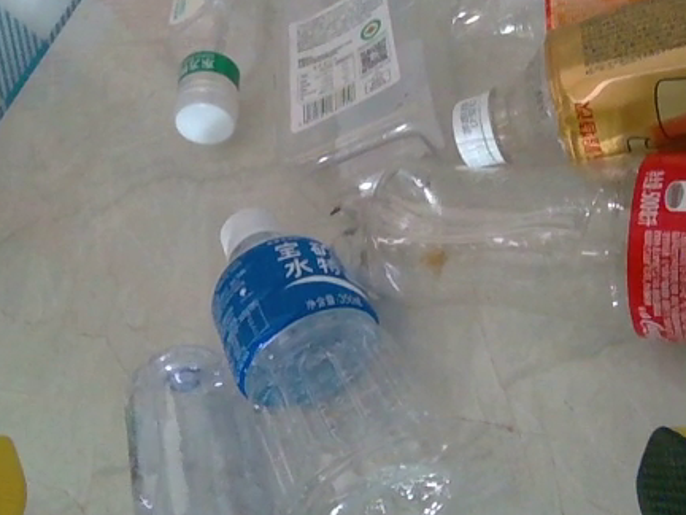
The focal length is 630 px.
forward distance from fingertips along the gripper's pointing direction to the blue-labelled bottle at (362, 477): 0.114 m.
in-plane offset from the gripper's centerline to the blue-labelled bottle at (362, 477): Right 0.015 m, down 0.129 m.
